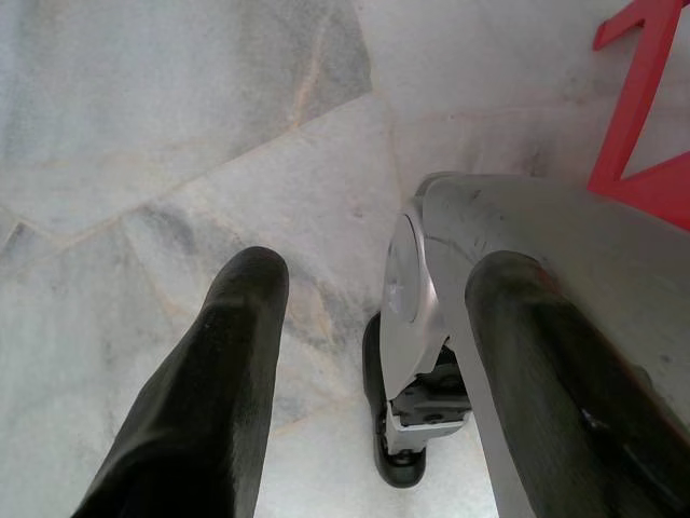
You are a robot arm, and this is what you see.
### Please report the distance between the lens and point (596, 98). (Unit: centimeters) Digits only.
55.9

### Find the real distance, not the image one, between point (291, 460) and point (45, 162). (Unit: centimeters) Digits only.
49.6

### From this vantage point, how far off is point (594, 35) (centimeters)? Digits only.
56.2

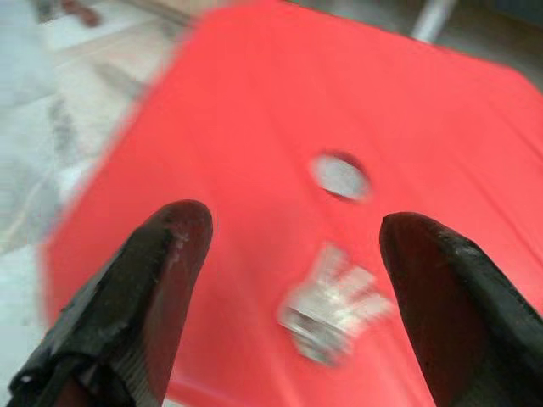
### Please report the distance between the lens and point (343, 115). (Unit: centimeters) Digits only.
20.2

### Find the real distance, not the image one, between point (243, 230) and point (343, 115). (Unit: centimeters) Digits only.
9.3

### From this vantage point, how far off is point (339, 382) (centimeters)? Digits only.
13.4

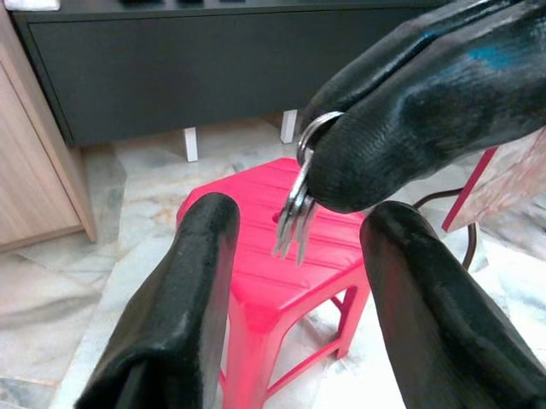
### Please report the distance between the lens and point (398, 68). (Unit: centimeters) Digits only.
7.5

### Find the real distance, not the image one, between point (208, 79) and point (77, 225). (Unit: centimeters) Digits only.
53.9

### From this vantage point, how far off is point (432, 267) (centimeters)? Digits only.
7.1

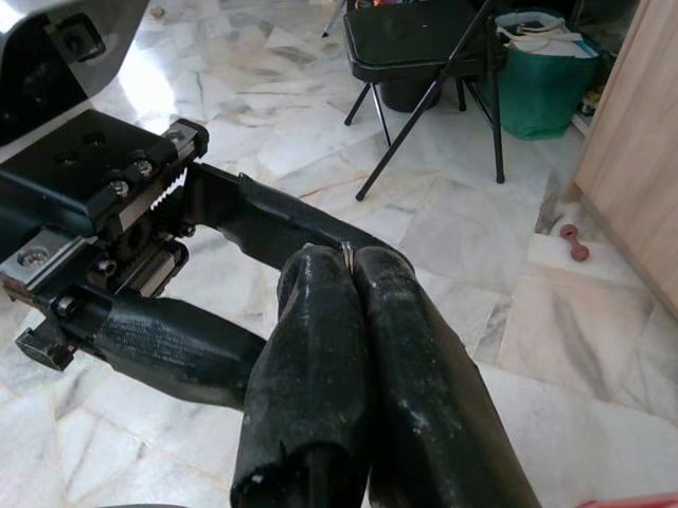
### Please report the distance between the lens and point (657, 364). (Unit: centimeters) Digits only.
87.7

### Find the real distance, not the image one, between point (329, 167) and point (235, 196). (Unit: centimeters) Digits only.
126.5

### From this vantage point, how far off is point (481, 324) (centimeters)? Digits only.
97.5

